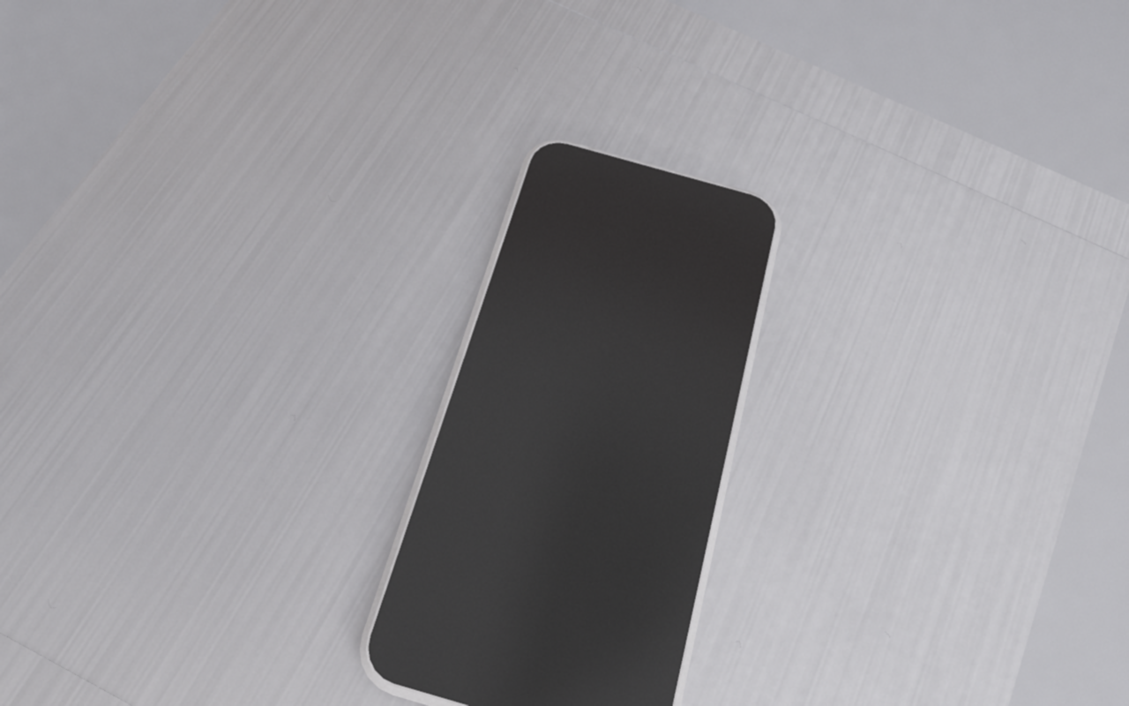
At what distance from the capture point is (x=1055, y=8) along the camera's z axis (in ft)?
2.461

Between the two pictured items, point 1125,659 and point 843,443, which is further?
point 1125,659

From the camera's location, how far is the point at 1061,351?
27.5 cm

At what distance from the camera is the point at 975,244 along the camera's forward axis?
0.937ft

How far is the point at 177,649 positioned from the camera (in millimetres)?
228

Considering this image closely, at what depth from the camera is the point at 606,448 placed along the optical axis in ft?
0.804

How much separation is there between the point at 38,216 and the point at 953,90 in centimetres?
61.5

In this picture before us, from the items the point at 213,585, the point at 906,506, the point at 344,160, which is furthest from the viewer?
the point at 344,160

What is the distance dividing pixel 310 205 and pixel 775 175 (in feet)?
0.430

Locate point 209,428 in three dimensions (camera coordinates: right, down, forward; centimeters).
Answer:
(-8.7, 1.9, 24.8)

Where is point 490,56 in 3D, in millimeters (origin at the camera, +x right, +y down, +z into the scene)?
(-22, -88, 297)

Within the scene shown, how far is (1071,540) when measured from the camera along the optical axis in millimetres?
594

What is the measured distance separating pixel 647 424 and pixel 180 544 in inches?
4.52

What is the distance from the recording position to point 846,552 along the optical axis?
24.9 cm

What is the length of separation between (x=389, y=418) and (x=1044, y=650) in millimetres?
471

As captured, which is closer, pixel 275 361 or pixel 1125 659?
pixel 275 361

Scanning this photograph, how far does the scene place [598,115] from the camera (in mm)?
292
